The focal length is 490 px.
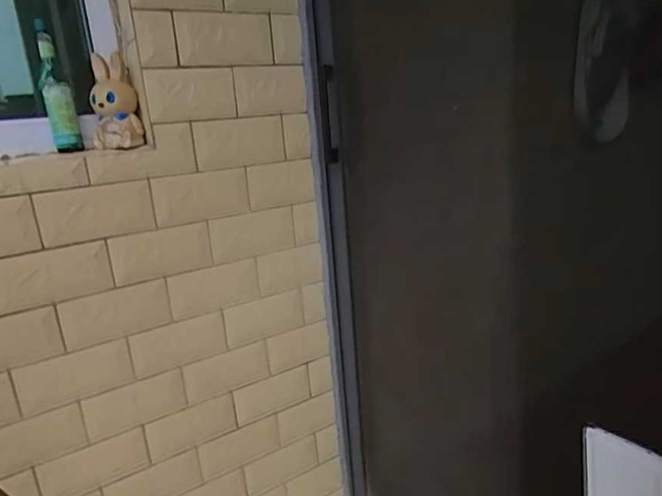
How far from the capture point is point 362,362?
1320mm

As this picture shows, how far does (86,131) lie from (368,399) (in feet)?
3.109

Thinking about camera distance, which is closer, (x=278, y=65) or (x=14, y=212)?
(x=14, y=212)

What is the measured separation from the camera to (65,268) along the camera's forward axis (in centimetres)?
88.5

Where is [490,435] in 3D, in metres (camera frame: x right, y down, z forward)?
(0.366, 0.432, 1.121)

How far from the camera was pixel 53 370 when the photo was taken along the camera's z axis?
907mm

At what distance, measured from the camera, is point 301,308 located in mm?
1197

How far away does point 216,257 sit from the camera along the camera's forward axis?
1.045m

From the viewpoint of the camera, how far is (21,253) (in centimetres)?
83.5

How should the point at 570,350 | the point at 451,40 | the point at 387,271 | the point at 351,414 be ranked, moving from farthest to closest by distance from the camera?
the point at 351,414, the point at 387,271, the point at 570,350, the point at 451,40

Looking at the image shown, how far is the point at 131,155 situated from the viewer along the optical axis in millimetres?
918

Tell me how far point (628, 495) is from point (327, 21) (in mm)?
933

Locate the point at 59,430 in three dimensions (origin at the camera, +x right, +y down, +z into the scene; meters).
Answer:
(-0.524, 0.353, 0.932)

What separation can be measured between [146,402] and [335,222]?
584 millimetres

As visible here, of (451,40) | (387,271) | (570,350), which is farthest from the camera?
(387,271)

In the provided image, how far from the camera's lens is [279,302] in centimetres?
115.5

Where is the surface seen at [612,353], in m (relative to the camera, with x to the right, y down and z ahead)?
(0.591, 0.223, 1.025)

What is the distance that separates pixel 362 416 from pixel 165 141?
87.8 centimetres

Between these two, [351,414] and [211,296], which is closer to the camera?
[211,296]

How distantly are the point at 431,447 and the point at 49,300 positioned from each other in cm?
93.1

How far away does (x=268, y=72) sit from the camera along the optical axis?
39.60 inches

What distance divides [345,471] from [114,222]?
36.48 inches
